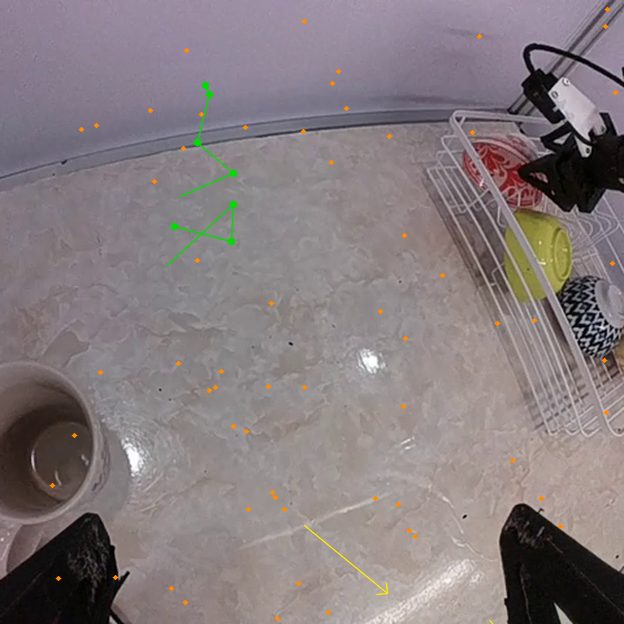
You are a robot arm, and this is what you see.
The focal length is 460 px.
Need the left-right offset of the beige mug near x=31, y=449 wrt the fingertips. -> 21.9 cm to the left
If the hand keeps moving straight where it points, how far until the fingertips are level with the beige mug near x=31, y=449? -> 17.8 cm
